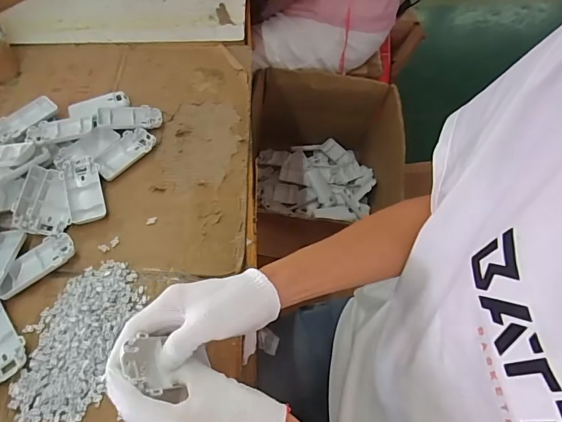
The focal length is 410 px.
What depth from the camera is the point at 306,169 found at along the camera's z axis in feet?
3.080

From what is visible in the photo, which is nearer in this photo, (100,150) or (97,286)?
(97,286)

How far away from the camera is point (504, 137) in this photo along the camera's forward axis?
1.006 feet

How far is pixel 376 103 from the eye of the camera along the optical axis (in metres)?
0.906

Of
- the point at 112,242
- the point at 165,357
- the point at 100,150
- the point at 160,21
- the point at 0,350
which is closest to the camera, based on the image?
the point at 165,357

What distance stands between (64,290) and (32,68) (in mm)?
432

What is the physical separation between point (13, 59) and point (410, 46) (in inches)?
43.22

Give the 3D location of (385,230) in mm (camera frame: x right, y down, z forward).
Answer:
(107, 19, 439)

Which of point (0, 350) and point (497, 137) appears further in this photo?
point (0, 350)

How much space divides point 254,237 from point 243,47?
0.367 meters

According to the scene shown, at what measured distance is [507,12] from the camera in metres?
1.740

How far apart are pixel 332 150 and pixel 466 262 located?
27.51 inches

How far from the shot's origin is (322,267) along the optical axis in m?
0.400

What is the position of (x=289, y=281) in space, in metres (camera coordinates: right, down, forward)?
(0.006, 0.065, 0.385)

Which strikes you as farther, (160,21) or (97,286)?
(160,21)

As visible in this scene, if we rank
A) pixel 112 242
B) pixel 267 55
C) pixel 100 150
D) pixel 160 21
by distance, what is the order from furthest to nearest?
pixel 267 55 → pixel 160 21 → pixel 100 150 → pixel 112 242

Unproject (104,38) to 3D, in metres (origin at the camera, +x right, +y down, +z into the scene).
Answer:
(-0.320, -0.313, 0.686)

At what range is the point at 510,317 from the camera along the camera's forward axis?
0.282m

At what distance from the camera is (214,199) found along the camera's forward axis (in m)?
0.538

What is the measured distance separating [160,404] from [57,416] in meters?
0.164

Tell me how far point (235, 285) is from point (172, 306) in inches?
2.32

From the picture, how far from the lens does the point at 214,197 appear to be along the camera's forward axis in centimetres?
53.9

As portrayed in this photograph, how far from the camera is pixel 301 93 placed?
90.8 centimetres
